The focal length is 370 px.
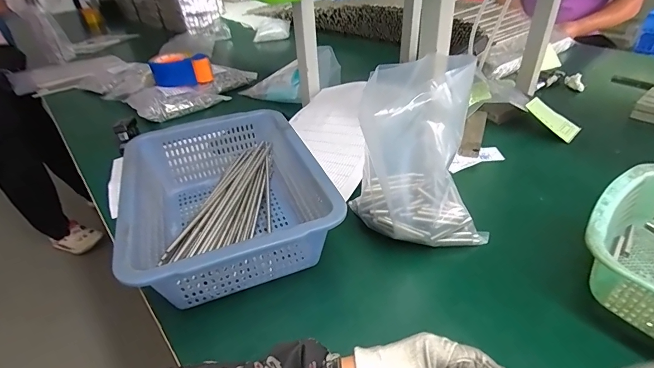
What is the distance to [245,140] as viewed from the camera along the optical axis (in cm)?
60.2

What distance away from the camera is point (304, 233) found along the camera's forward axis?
357mm

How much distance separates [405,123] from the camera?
353 mm

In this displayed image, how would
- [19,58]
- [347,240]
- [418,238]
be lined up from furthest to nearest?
[19,58] → [347,240] → [418,238]

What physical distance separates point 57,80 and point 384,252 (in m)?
1.171

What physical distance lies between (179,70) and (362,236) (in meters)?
0.665

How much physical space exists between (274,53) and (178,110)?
2.337ft

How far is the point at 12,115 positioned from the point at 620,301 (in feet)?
5.123

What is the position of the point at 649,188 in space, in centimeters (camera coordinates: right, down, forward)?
(38.1, 0.6, 43.3)

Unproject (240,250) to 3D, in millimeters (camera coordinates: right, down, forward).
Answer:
(-81, 62, 341)

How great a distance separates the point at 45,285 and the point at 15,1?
1128 millimetres

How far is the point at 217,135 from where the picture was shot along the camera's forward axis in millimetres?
581

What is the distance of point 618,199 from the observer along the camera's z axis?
394 mm

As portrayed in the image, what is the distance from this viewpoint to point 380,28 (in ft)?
4.270

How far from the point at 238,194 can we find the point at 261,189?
0.134 feet

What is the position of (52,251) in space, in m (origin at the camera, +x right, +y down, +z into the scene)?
(-1.204, 0.298, 1.610)

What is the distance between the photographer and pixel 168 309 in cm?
42.1

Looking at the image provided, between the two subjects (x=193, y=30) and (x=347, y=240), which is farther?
(x=193, y=30)

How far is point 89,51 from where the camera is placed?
4.962 feet

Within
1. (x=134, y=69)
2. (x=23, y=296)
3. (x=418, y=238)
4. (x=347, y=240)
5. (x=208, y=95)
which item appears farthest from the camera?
(x=23, y=296)

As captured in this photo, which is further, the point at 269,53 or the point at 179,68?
the point at 269,53

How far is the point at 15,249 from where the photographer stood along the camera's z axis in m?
1.587
